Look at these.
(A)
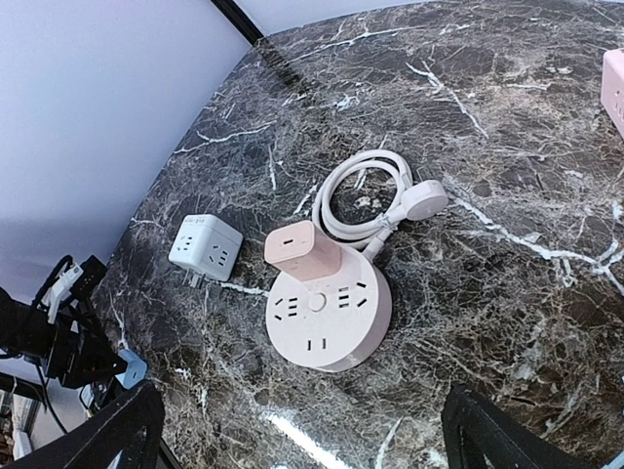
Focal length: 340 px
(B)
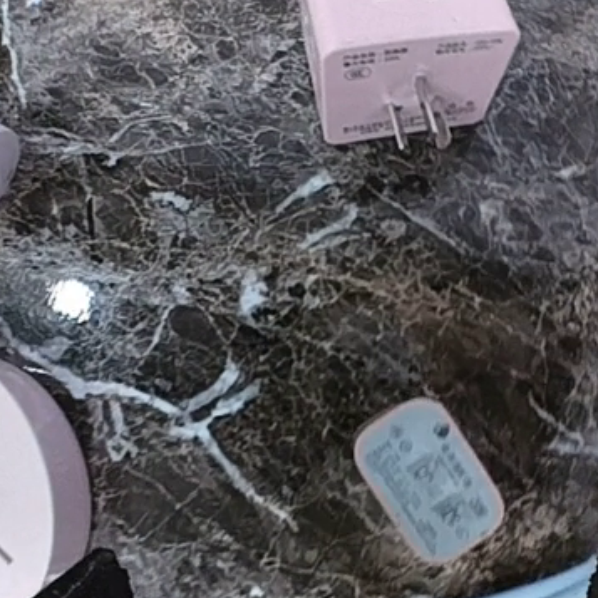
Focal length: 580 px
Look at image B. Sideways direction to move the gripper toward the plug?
Right.
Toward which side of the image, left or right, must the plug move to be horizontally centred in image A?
Right.
